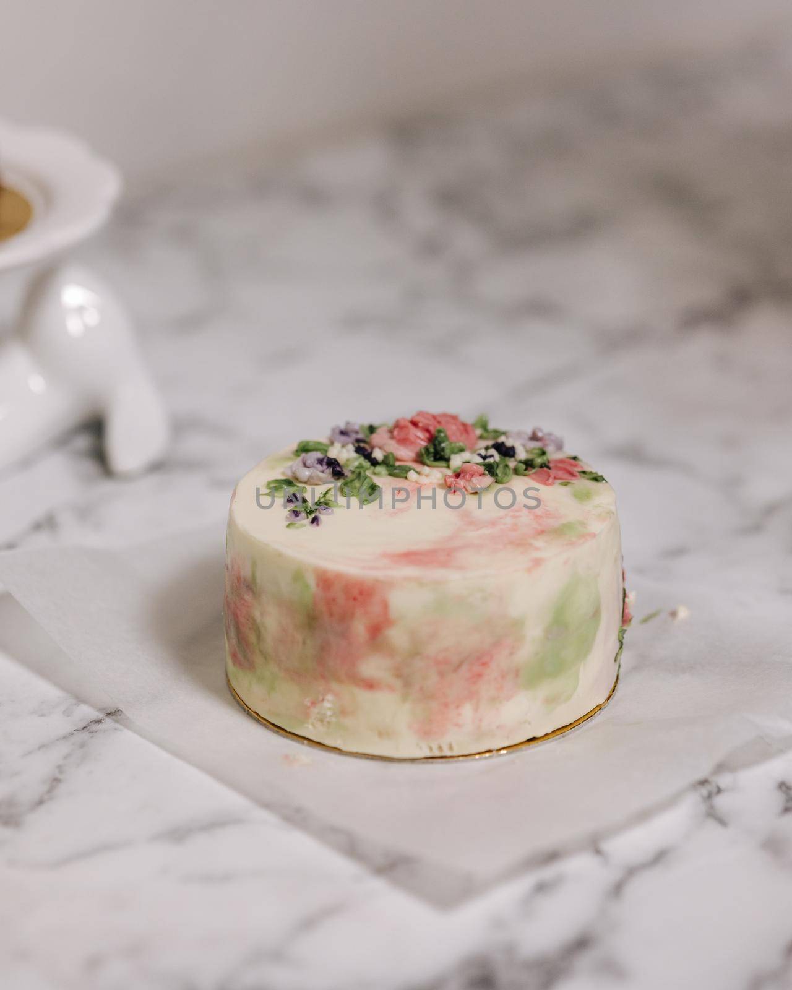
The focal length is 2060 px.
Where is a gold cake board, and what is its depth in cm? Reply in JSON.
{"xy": [425, 760], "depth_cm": 66.9}
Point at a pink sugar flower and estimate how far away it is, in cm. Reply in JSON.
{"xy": [422, 434], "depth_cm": 73.3}
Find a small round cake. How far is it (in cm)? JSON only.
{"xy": [424, 587], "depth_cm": 65.1}
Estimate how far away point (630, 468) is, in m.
0.938
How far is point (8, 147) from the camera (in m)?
0.917
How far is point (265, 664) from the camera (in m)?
0.685
